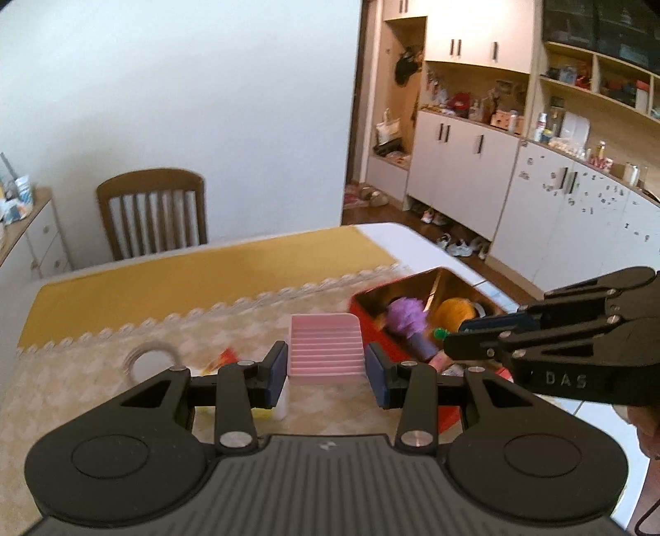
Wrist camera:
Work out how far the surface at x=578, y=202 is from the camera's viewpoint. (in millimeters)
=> 1336
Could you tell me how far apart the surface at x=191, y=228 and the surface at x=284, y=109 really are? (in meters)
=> 0.589
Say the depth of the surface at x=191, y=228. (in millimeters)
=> 1026
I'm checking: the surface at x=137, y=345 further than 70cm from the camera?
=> No.
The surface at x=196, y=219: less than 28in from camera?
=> No.
